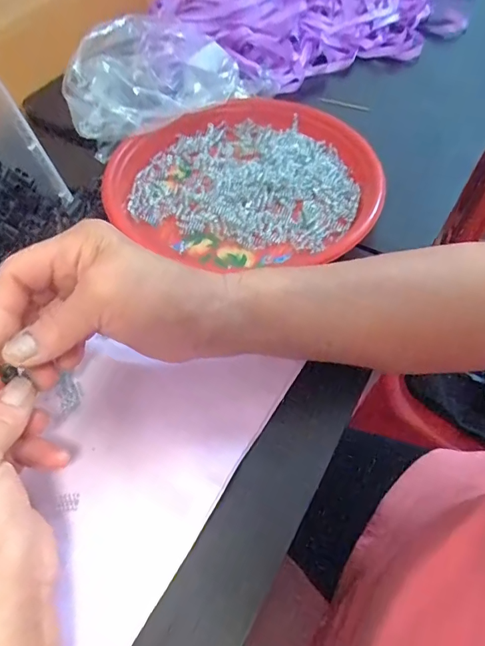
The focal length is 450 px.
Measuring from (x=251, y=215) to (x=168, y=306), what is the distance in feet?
0.58

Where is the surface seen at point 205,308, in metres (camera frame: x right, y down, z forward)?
(-0.020, -0.008, 0.245)

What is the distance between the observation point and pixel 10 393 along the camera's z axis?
0.23 meters

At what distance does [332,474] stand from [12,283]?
1.387 ft

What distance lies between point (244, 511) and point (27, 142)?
434 mm

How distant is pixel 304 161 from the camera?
1.367 feet

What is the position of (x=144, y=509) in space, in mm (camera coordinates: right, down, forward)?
(-59, 112, 270)

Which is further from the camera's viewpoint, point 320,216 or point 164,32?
point 164,32

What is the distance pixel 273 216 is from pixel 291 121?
0.452 feet

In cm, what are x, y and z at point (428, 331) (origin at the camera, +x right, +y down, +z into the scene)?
(11.4, 0.6, 27.7)

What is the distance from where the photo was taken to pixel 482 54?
2.132 ft

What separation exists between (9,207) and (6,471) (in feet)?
0.82

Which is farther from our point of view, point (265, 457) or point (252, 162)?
point (265, 457)

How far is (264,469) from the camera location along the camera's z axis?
544mm

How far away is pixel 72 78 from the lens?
412 mm

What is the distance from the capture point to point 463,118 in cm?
80.7

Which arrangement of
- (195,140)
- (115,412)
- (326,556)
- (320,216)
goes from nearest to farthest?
(115,412) < (320,216) < (195,140) < (326,556)

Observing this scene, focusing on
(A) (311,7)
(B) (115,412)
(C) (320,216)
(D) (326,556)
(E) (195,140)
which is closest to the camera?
(B) (115,412)

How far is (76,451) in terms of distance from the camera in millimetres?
291

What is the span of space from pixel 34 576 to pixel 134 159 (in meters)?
0.36

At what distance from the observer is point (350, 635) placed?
33.5 centimetres

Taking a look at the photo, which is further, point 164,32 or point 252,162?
point 164,32

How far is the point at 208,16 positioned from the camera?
1.703ft
